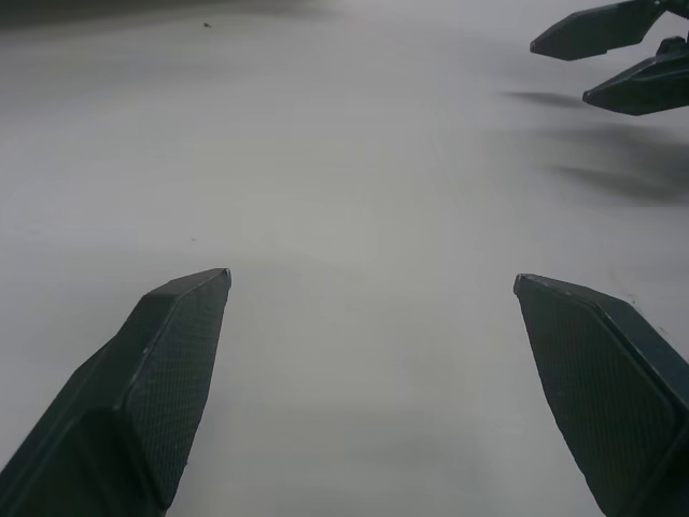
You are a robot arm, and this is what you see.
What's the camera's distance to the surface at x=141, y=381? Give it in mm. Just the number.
60

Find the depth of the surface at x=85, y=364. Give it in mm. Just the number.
63

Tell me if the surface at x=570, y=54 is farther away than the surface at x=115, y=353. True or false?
true

